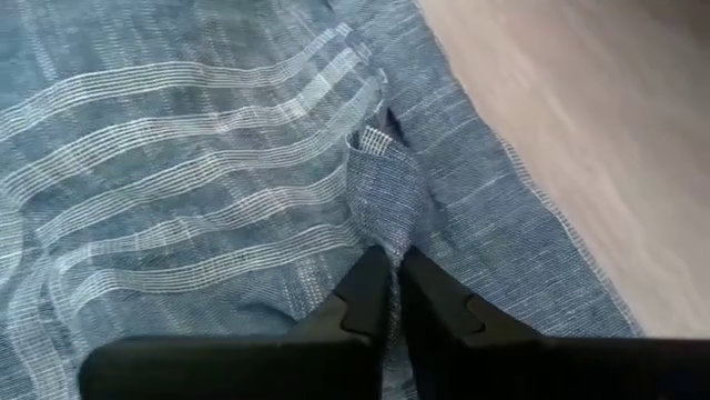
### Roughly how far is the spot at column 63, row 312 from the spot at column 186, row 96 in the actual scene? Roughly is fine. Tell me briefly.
Somewhere around 7 centimetres.

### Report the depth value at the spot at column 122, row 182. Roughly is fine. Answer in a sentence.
The camera is 11 centimetres from the spot at column 122, row 182.

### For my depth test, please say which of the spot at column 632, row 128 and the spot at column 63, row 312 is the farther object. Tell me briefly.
The spot at column 632, row 128, I'd say.

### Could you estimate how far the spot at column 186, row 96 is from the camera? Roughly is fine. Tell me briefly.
About 12 centimetres from the camera.

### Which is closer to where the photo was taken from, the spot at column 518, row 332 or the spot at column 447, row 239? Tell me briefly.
Closer: the spot at column 518, row 332

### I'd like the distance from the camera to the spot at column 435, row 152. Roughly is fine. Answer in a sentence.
The camera is 12 centimetres from the spot at column 435, row 152.

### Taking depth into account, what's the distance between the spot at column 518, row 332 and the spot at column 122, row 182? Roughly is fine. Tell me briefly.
Estimated: 11 centimetres.

